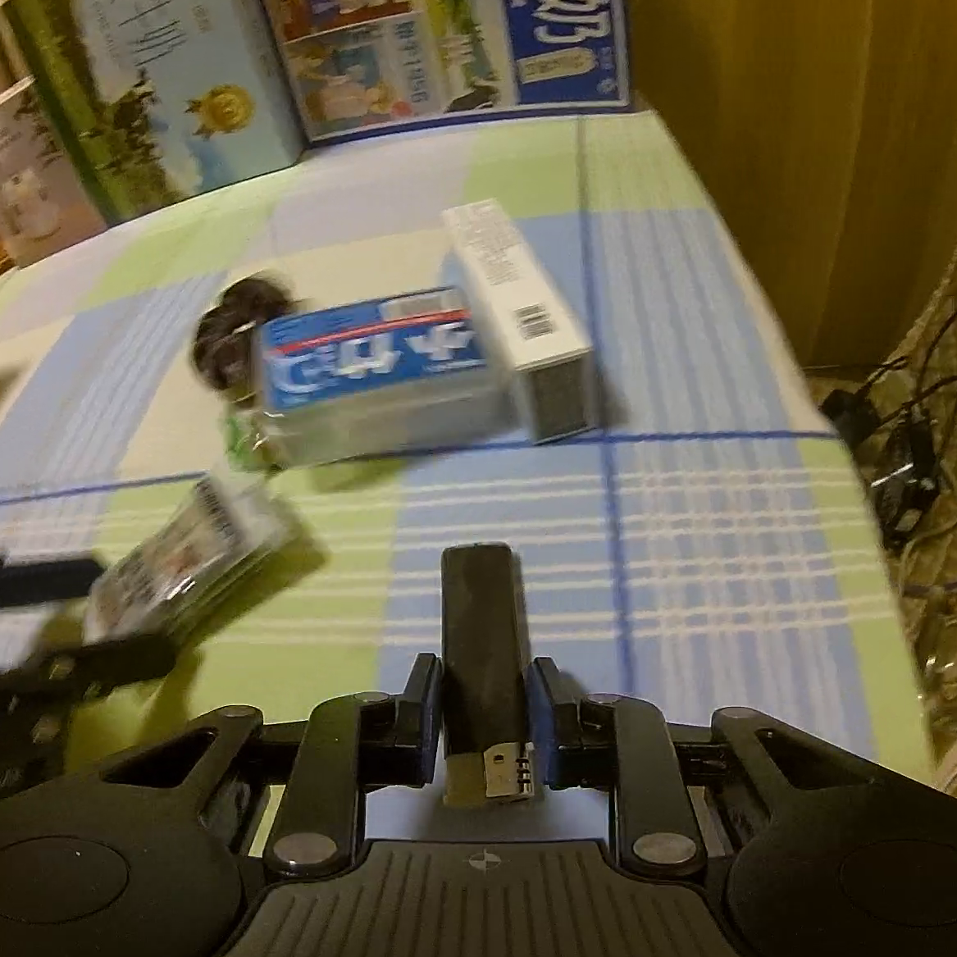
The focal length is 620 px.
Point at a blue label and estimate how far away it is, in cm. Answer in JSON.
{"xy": [355, 348], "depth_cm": 21.1}
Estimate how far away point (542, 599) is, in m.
0.19
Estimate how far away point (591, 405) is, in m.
0.22
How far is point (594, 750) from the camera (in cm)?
9.4
